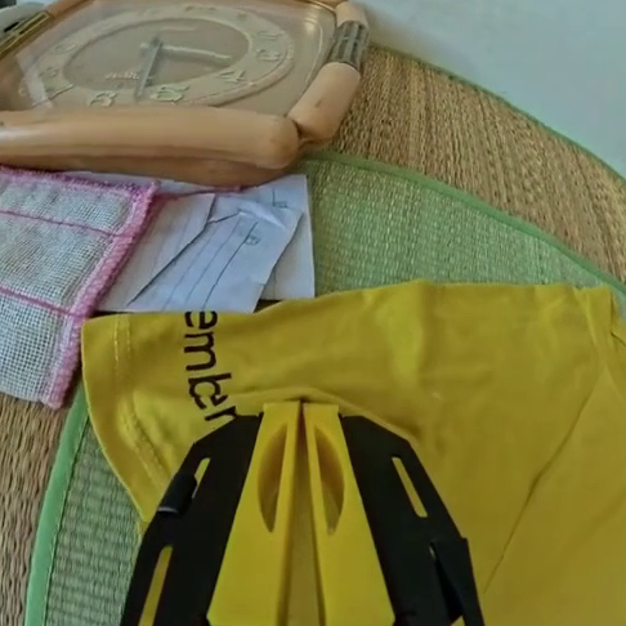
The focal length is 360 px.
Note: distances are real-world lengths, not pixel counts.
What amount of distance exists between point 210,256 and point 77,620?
0.203 metres

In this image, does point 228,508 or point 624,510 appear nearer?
point 228,508

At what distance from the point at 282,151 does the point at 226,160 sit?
3.9 cm

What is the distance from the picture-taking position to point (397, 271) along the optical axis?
0.755ft

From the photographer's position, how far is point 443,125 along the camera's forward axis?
0.332 meters

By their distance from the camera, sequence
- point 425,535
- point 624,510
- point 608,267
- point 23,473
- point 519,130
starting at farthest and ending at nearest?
point 519,130 → point 608,267 → point 624,510 → point 23,473 → point 425,535

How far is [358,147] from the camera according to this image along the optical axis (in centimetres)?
28.4

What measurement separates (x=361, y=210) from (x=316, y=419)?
17.6cm

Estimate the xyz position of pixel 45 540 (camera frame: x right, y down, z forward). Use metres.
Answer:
(-0.132, 0.100, 0.121)

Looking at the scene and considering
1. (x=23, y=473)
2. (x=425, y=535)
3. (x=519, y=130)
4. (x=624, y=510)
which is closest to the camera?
(x=425, y=535)

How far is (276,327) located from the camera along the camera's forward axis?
190 mm

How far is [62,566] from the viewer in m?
0.117

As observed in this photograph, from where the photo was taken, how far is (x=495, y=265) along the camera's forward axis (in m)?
0.256

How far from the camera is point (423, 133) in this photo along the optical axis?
31.6 cm

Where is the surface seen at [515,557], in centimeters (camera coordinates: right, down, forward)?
(12.4, 13.5, 15.9)

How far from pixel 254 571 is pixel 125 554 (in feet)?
0.387

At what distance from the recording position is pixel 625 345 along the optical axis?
0.851 feet

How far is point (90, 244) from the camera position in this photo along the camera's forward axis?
0.183m

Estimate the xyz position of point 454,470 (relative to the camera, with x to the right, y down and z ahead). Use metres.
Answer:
(0.079, 0.083, 0.176)

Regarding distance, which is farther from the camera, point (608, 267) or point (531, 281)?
point (608, 267)

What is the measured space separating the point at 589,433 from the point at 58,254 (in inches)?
14.33

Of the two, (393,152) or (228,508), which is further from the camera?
(393,152)

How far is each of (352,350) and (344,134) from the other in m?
0.194
